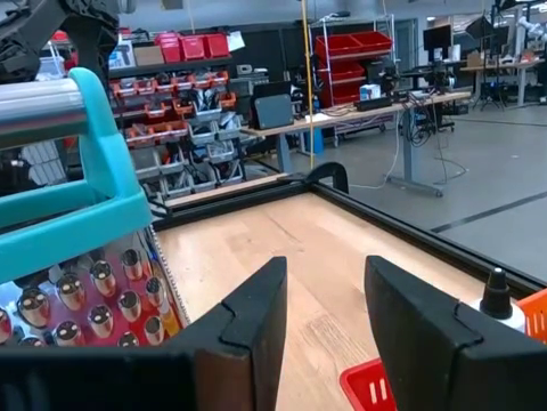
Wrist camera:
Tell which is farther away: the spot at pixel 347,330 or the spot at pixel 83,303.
spot at pixel 347,330
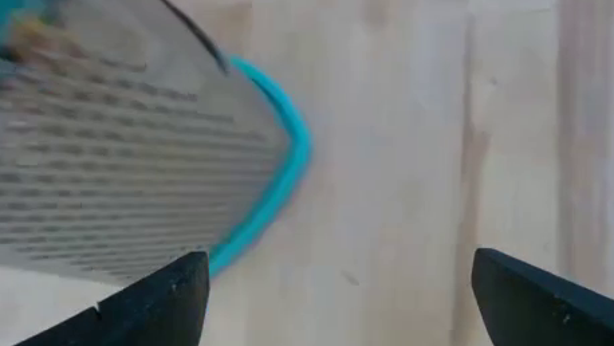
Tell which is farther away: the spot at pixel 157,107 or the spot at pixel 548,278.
spot at pixel 157,107
